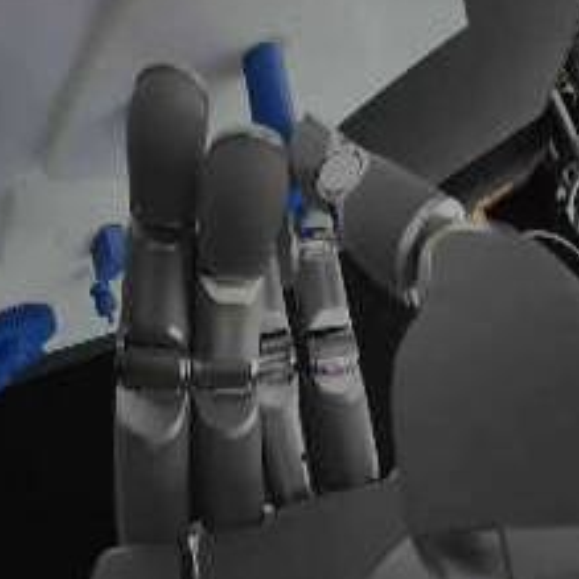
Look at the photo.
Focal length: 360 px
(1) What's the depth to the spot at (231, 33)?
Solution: Close to 11.4 cm.
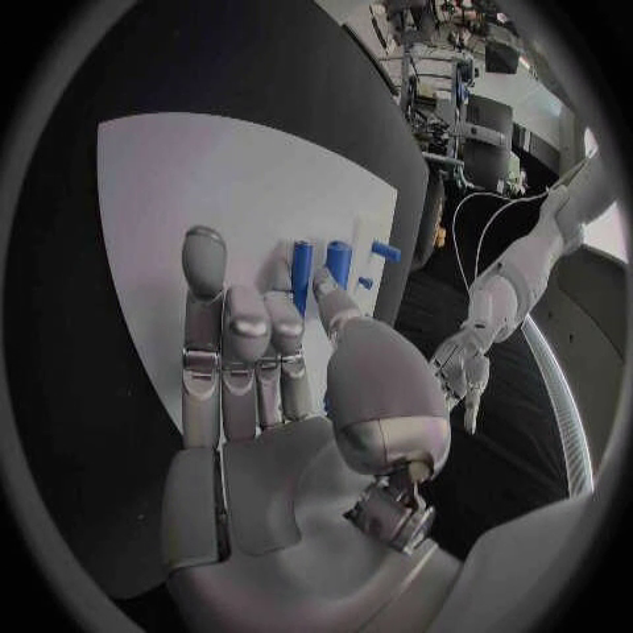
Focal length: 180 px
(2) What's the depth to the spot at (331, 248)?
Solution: Close to 15.0 cm.
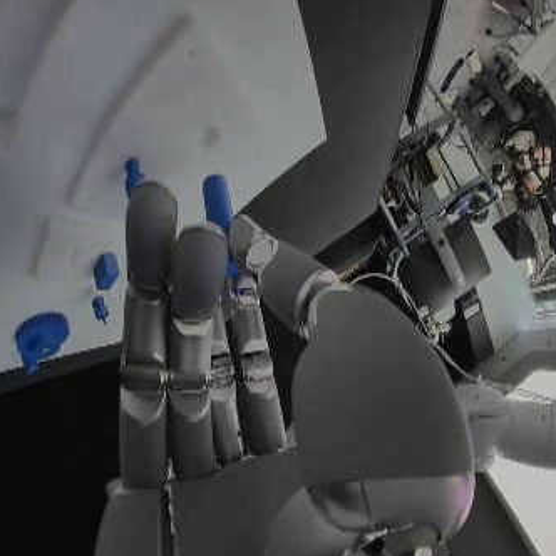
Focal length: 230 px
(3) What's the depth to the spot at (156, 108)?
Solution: Close to 10.2 cm.
